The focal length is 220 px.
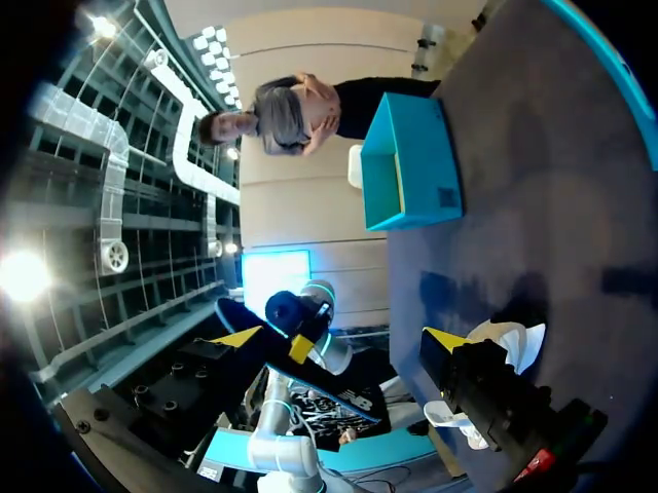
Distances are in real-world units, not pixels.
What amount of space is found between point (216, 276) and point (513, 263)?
7.246m

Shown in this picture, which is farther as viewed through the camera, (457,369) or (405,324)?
(405,324)

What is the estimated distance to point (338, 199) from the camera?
2064mm

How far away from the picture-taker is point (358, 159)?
1.840 meters

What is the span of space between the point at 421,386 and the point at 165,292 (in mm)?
5741

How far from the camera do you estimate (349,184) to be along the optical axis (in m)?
2.057

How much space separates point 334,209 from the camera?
2069mm

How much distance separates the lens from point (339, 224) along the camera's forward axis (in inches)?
82.30

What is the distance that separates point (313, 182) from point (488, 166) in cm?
187.8

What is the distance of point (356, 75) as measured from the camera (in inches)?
62.63

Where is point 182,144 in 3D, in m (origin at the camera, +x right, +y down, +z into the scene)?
(-3.524, -2.365, 3.303)

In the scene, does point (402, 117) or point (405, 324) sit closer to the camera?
point (402, 117)

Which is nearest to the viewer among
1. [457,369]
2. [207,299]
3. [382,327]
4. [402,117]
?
[457,369]

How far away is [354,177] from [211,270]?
5.951 metres

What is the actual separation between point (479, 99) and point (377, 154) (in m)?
0.497

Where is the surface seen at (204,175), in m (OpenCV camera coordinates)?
(-3.486, -1.931, 4.334)

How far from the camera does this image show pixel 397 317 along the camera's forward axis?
89.2 centimetres

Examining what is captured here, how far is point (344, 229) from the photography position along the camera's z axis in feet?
6.896

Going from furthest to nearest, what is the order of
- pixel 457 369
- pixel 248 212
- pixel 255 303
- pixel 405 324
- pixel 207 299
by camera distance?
1. pixel 207 299
2. pixel 248 212
3. pixel 255 303
4. pixel 405 324
5. pixel 457 369

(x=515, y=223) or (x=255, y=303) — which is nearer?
(x=515, y=223)

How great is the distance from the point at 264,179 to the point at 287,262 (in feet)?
2.831

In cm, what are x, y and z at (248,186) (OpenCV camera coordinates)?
(-95.7, -66.2, 194.9)

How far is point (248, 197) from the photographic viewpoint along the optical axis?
1963 millimetres
